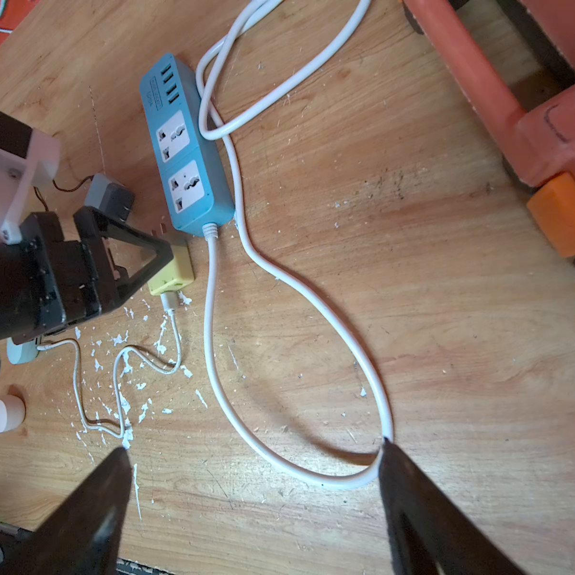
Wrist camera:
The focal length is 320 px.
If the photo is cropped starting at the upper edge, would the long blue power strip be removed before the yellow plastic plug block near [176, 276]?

Yes.

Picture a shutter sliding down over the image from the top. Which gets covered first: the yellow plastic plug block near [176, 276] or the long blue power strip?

The long blue power strip.

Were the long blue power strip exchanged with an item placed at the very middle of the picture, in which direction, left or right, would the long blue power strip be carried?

Right.

